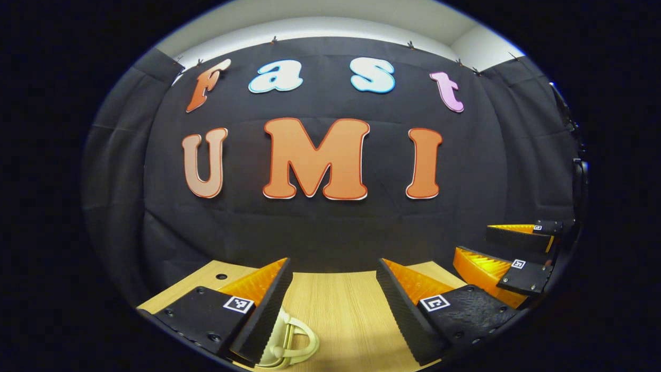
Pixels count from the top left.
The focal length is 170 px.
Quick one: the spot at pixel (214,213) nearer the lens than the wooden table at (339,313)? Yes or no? no
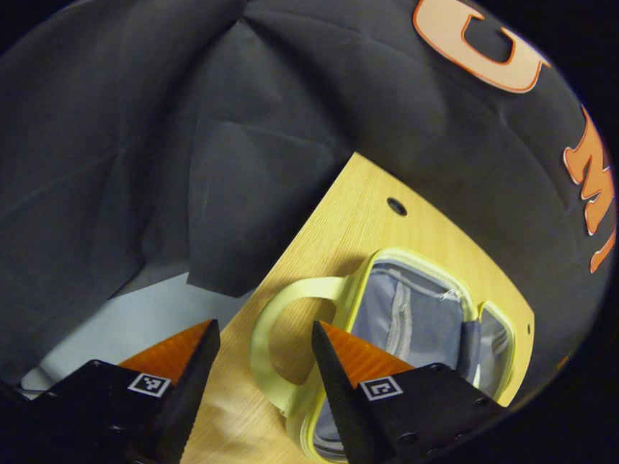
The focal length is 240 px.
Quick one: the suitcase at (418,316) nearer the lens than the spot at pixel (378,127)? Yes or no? yes
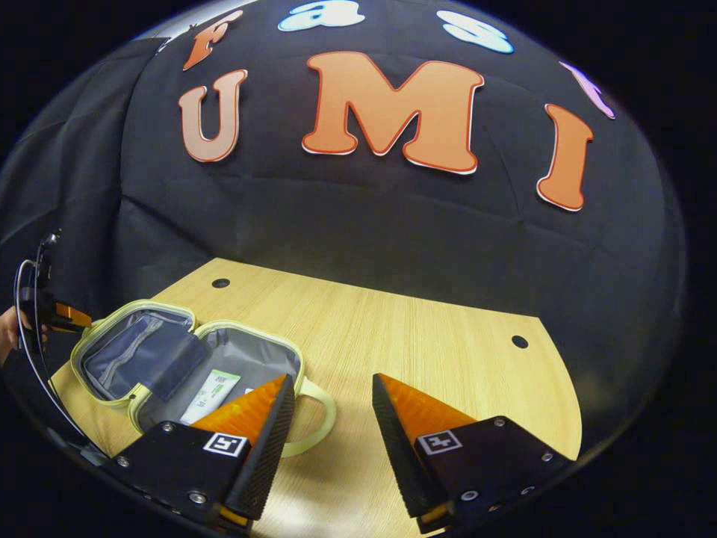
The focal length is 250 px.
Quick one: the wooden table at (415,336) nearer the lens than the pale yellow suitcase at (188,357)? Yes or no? no
